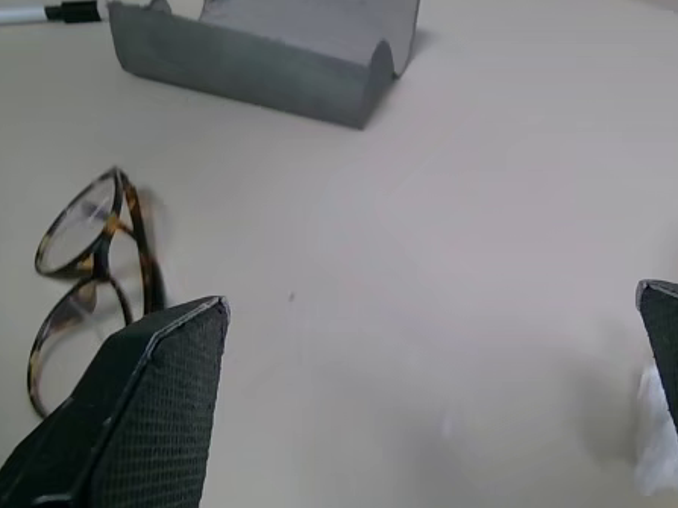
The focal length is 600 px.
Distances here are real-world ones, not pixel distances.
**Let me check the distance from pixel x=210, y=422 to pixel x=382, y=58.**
My estimate is 11.2 inches.

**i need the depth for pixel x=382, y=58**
It's about 13.3 inches away.

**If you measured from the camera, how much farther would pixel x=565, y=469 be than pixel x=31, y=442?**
The gap is 4.7 inches.

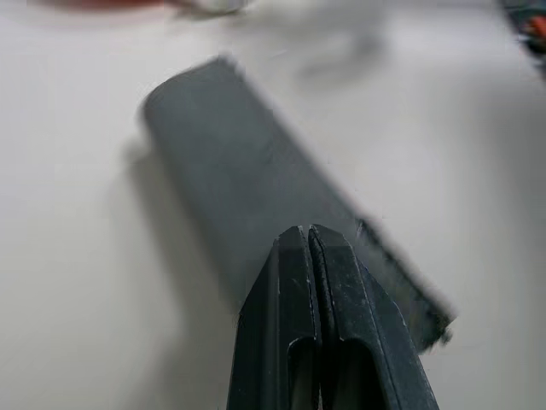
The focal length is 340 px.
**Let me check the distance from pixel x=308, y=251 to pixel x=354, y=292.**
My estimate is 0.8 inches.

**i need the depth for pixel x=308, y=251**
It's about 3.3 inches away.

